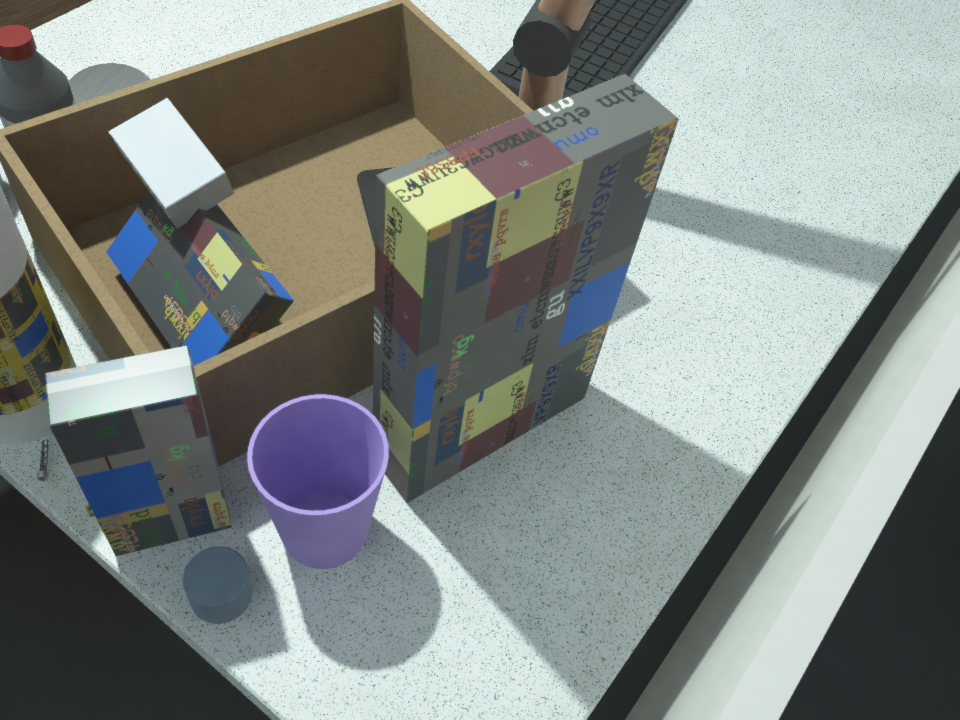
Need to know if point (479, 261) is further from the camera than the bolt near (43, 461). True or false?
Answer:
false
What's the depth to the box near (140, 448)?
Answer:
around 56.8 cm
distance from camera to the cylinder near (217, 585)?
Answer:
around 62.3 cm
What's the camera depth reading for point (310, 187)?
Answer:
around 90.0 cm
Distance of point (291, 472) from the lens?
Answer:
around 66.9 cm
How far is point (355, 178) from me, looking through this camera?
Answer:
around 91.4 cm
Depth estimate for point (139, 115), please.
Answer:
around 74.9 cm
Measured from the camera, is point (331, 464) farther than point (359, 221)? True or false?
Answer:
false
